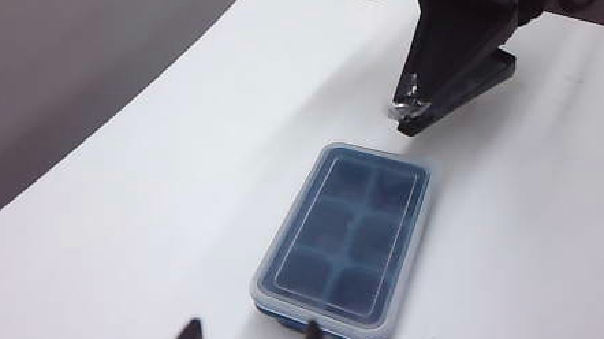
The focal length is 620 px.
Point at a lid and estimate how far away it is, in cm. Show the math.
Position in the image: (335, 267)
Edge pixels: (287, 218), (409, 261)
Apparent size = sqrt((409 - 287)^2 + (261 - 218)^2) = 129 px
True size ≈ 6.7 cm
Depth = focal length * true size / apparent size = 620 * 6.7 / 129 = 32.2 cm
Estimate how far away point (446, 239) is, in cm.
34.8
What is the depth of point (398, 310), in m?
0.315
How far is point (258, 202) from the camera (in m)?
0.373
